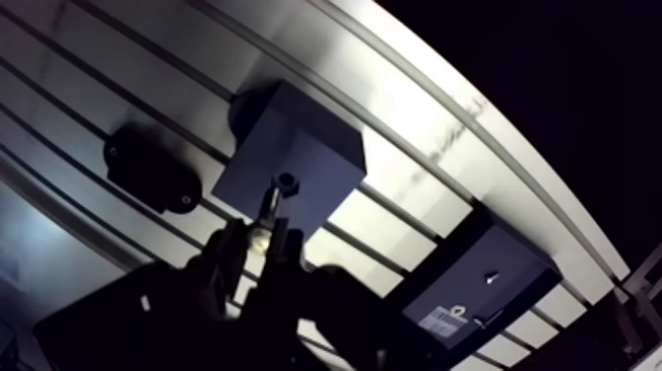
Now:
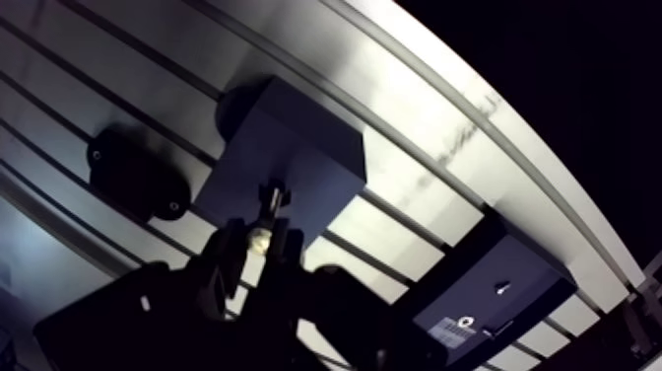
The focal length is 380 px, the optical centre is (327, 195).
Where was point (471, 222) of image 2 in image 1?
[461, 215]
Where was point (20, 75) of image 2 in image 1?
[38, 75]
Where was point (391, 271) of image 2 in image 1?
[387, 261]
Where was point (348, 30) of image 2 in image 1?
[347, 38]
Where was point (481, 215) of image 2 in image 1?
[470, 208]
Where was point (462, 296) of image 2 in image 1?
[453, 285]
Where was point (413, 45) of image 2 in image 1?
[407, 53]
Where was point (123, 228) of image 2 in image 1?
[135, 222]
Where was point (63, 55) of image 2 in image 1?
[82, 57]
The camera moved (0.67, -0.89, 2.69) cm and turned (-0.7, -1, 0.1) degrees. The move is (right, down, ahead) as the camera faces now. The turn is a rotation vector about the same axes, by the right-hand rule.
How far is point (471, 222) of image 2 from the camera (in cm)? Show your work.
Match in image 1: (461, 215)
Lens distortion: too large to triangulate
Depth: about 29.9 cm
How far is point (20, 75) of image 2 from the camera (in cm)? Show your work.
Match in image 1: (38, 75)
Lens distortion: too large to triangulate
Depth: about 24.5 cm
